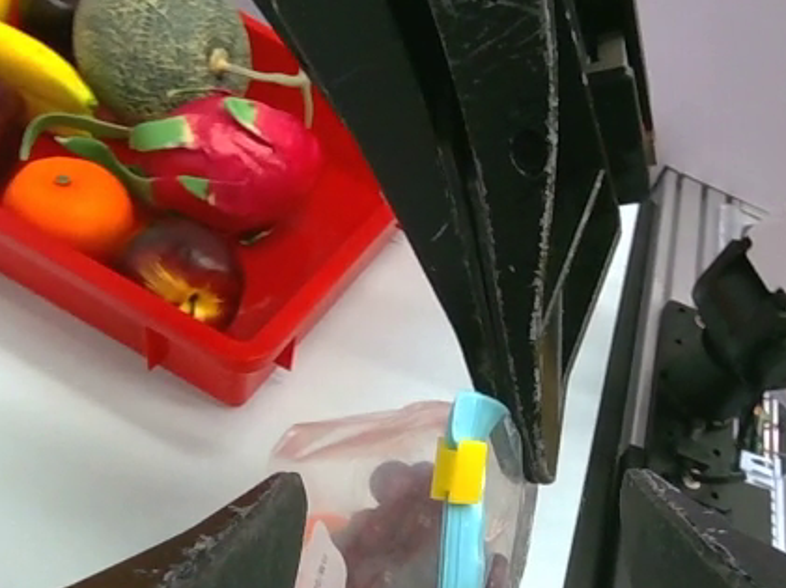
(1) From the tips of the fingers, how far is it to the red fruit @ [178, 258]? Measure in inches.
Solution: 13.9 in.
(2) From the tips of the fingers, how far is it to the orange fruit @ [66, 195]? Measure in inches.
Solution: 16.8 in.
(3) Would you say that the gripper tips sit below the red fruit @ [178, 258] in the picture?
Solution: Yes.
